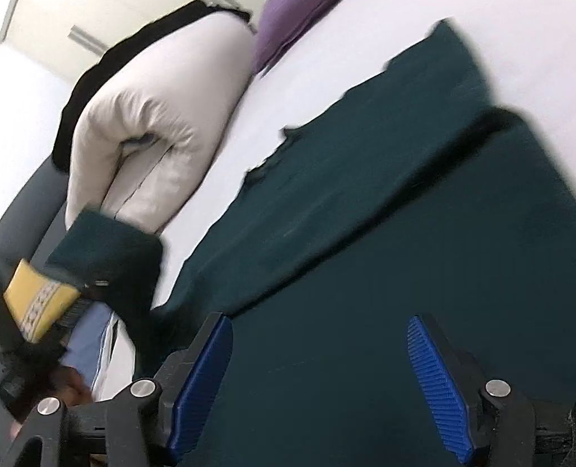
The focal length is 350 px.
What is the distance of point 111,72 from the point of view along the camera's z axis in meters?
0.861

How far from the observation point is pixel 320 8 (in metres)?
0.701

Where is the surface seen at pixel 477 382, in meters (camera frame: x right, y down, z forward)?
(0.048, 0.039, 0.073)

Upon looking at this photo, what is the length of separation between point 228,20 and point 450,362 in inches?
52.95

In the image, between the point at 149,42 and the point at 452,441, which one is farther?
the point at 149,42

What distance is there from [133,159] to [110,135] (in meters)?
0.136

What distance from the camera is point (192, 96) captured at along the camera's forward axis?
0.732m

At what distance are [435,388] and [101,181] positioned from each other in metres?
1.039

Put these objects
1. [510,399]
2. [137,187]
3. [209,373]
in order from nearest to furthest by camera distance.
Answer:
1. [510,399]
2. [209,373]
3. [137,187]

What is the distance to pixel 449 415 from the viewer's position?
7.1cm

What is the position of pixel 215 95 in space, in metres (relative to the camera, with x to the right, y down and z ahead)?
(-0.186, -0.343, 0.801)

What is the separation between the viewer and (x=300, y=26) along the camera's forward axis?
74.7 cm

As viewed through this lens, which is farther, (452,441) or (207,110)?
(207,110)

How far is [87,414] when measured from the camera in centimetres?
6.9

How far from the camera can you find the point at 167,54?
0.805 m

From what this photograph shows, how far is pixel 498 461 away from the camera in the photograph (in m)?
0.048

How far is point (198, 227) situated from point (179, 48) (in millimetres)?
570

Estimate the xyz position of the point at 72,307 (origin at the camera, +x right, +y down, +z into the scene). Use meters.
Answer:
(-0.151, 0.051, 0.203)

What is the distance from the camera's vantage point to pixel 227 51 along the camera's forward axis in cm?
95.0

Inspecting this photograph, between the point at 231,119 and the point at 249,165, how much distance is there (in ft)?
1.319

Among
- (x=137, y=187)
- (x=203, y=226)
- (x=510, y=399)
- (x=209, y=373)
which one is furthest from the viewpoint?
(x=137, y=187)

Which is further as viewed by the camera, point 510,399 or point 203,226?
point 203,226

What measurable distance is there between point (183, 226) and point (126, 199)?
13.71 inches
